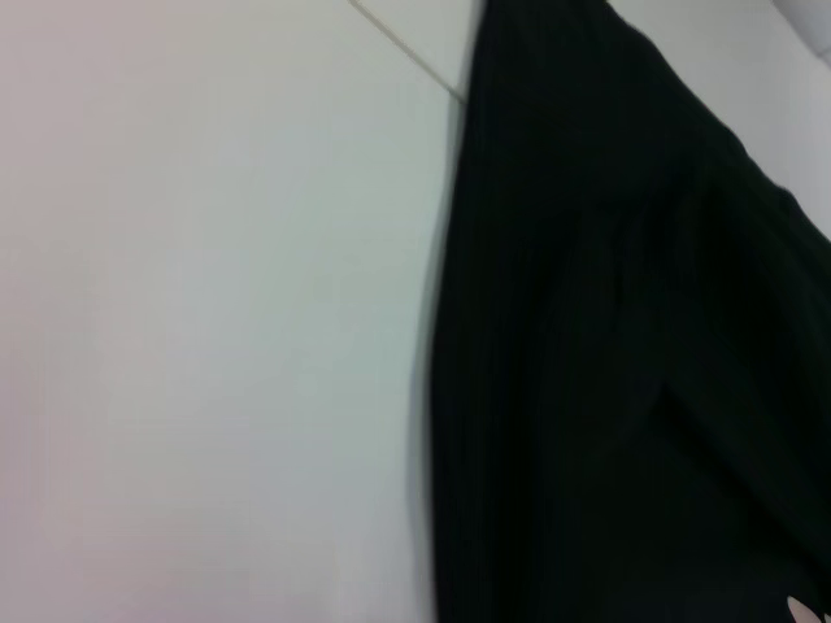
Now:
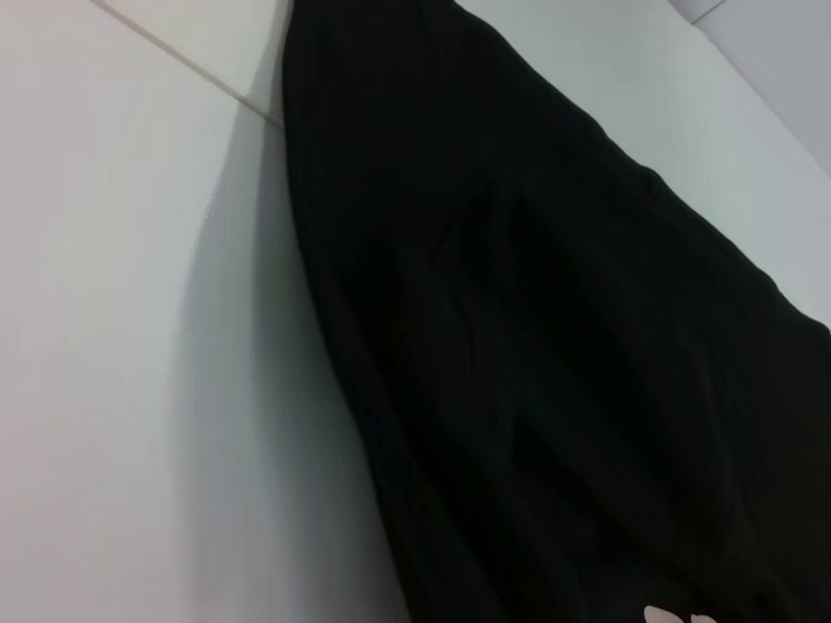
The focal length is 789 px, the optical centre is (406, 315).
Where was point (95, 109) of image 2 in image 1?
[343, 86]
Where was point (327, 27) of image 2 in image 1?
[516, 29]
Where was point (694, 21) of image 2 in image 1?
[818, 54]
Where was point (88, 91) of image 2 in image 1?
[338, 69]
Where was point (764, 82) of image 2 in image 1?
out of view
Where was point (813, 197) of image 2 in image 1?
out of view
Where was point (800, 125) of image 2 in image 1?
out of view
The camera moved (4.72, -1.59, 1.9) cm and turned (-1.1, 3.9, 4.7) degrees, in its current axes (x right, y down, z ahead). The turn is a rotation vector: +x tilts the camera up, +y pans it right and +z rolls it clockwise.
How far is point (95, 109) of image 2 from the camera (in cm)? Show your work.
In image 1: (343, 86)
Lens distortion: small
With the camera's turn undone = (343, 86) rotated by (1.1, -3.9, -4.7) degrees = (269, 76)
Disparity in x = 269 - 95 = 174 px
Pixels from centre = 269 - 406 = -137 px
Depth = (focal length * move right - pixels from centre * move ahead) / disparity = (789 * 4.72 - (-137) * 1.9) / 174 = (3724.08 - (-260.3)) / 174 = 3984.38 / 174 = 22.9 cm
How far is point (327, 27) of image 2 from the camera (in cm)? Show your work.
In image 1: (516, 29)
Lens distortion: small
With the camera's turn undone = (516, 29) rotated by (1.1, -3.9, -4.7) degrees = (438, 8)
Disparity in x = 438 - 327 = 111 px
Pixels from centre = 438 - 406 = 32 px
Depth = (focal length * move right - pixels from centre * move ahead) / disparity = (789 * 4.72 - 32 * 1.9) / 111 = (3724.08 - 60.8) / 111 = 3663.28 / 111 = 33.0 cm
